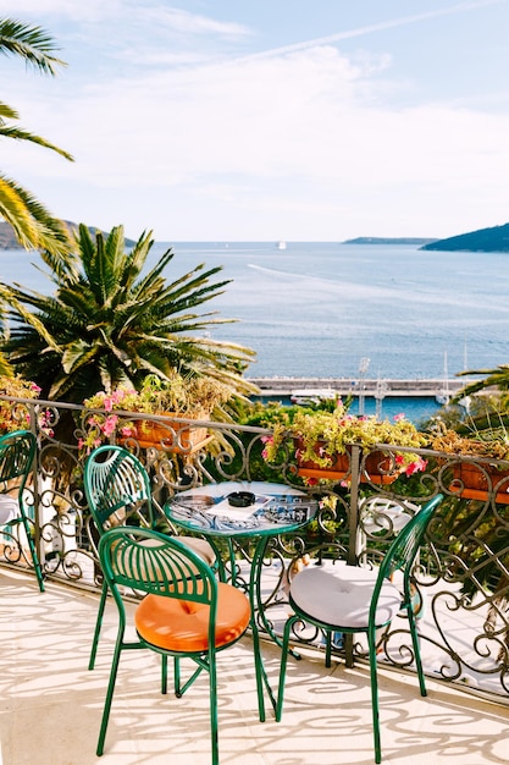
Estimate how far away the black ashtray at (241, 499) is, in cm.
312.5
